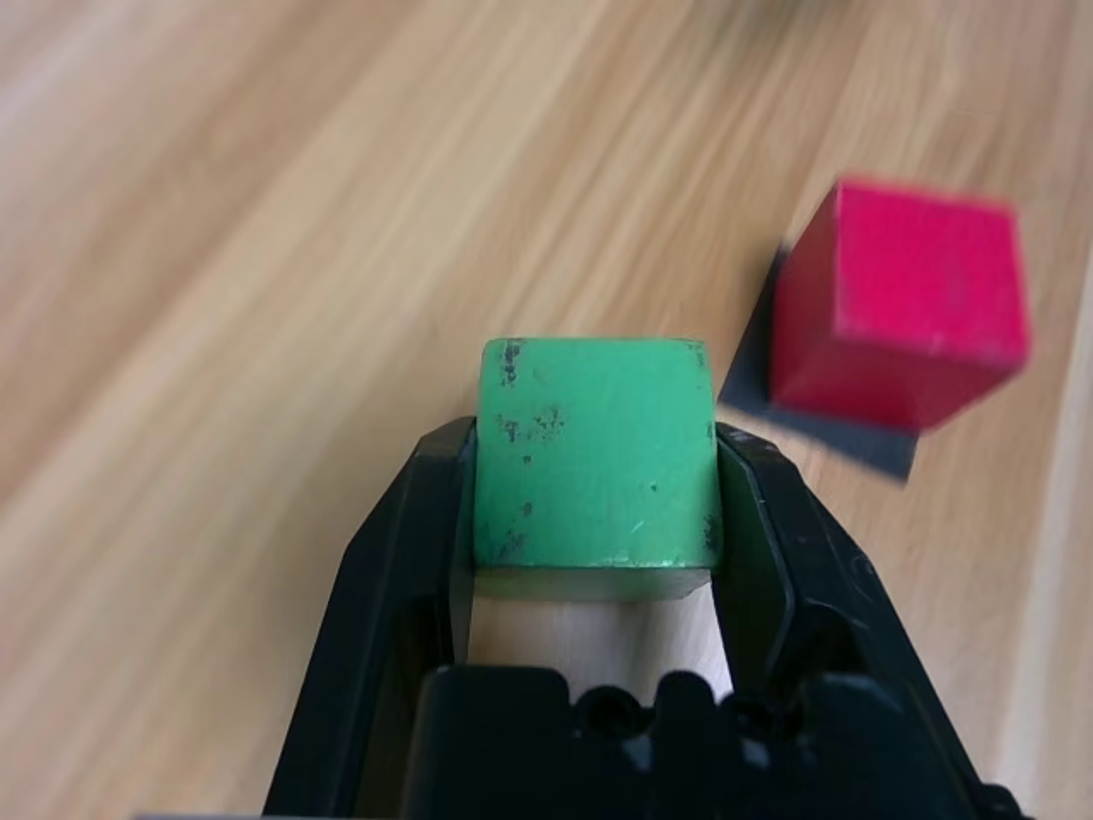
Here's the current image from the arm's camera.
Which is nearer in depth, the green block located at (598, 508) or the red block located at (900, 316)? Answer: the green block
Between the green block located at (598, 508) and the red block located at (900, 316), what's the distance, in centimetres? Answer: 7.7 centimetres
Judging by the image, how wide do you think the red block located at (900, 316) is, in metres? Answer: 0.055 metres
